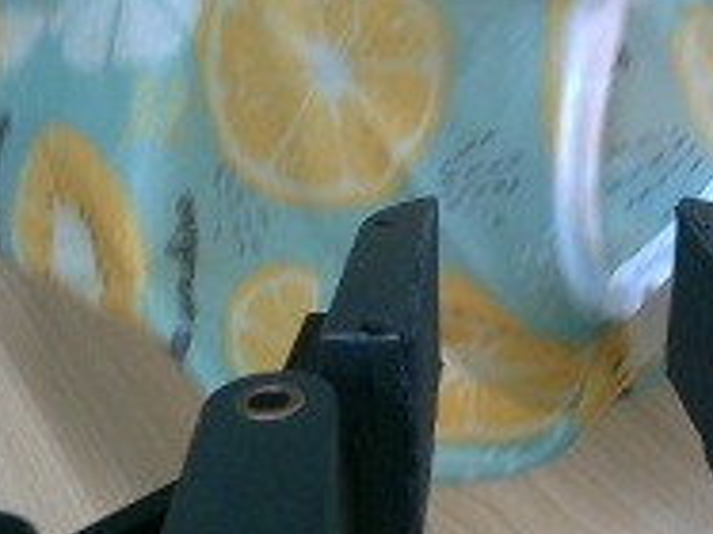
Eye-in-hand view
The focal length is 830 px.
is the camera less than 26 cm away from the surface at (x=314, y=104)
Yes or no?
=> yes
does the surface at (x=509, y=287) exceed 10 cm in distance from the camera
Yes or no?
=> yes
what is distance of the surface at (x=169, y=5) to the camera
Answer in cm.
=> 16.9 cm
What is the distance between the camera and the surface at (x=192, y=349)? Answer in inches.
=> 6.9 in
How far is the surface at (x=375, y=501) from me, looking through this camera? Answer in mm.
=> 80 mm
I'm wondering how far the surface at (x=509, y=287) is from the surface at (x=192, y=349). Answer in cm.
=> 6.6 cm
